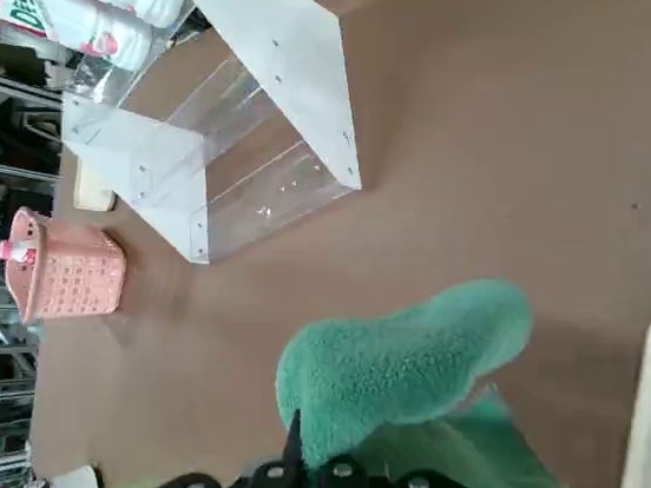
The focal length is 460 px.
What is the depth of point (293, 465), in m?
0.112
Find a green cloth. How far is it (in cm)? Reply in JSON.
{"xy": [377, 386], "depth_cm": 12.9}
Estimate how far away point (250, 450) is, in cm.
63.5
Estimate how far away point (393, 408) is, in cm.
13.0
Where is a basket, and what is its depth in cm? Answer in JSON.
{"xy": [73, 279], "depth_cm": 91.7}
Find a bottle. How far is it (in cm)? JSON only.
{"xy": [56, 13], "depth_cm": 44.1}
